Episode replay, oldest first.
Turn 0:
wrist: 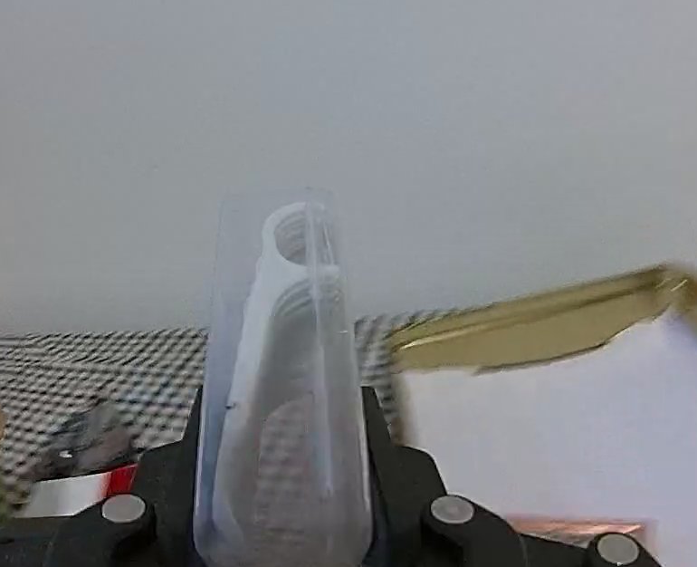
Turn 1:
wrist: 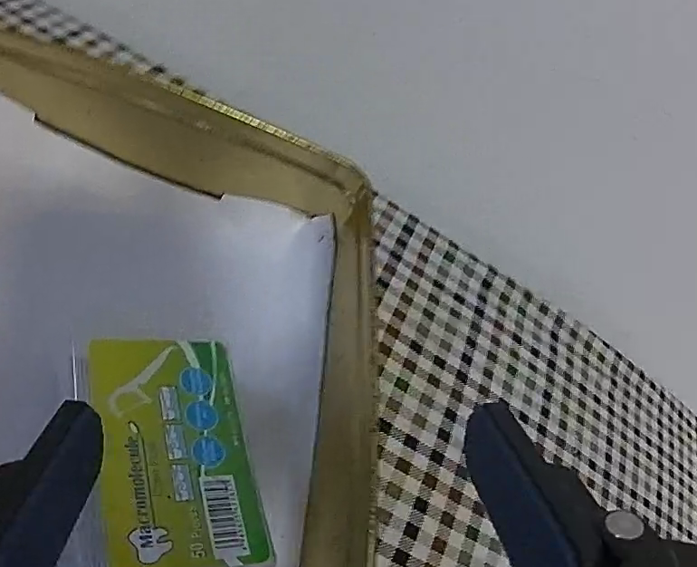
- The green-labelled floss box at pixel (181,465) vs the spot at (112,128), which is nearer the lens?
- The green-labelled floss box at pixel (181,465).
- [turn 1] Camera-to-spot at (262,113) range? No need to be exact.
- 32 centimeters.
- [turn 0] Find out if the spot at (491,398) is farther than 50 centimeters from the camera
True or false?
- False.
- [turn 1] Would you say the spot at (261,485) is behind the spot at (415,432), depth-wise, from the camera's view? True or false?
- False.
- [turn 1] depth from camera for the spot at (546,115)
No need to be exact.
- 27 centimeters.
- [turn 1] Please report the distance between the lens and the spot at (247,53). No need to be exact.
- 30 centimeters.
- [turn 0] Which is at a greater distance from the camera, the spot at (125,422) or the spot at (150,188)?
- The spot at (150,188).
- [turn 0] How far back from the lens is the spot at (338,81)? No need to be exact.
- 36 centimeters.
